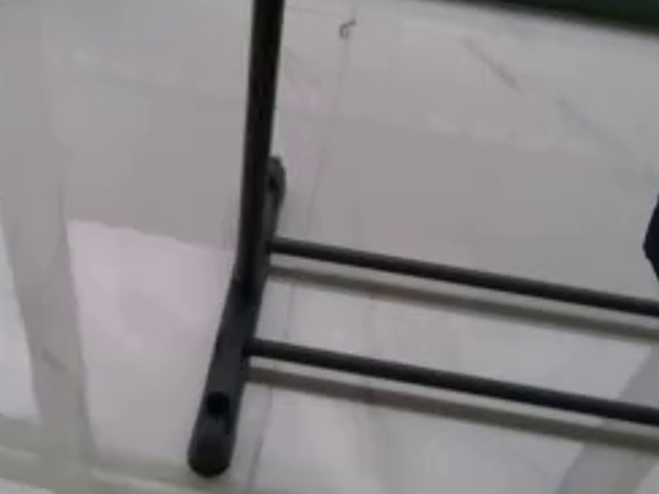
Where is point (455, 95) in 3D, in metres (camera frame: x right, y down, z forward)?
(0.170, -0.211, 1.261)

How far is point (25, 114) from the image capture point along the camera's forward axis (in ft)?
3.616

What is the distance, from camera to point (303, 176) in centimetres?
110.2

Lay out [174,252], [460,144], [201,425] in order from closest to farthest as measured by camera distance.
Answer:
1. [201,425]
2. [174,252]
3. [460,144]

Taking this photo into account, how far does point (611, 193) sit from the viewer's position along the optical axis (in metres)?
1.170

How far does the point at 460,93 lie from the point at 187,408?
25.18 inches

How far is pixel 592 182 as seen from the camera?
3.860 feet

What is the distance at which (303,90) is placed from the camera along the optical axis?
47.93 inches

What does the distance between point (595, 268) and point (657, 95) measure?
38.9 centimetres

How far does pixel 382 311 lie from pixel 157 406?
0.271 m

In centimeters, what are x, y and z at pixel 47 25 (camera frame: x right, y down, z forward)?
(-41.4, -32.1, 124.0)

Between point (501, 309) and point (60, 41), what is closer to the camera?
point (501, 309)

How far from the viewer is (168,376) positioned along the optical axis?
0.877 meters

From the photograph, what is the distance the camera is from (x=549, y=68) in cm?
133.3

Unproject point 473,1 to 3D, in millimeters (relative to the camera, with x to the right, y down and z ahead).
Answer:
(224, -391, 1433)

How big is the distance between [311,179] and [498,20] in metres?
0.494

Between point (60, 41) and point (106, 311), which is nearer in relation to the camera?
point (106, 311)

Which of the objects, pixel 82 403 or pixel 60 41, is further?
pixel 60 41

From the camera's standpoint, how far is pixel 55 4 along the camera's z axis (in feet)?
4.198

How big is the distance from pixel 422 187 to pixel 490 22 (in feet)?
1.343

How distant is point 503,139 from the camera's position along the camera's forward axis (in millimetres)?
1211

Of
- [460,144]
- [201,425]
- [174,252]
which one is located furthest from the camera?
[460,144]

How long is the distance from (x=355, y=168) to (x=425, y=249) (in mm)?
150
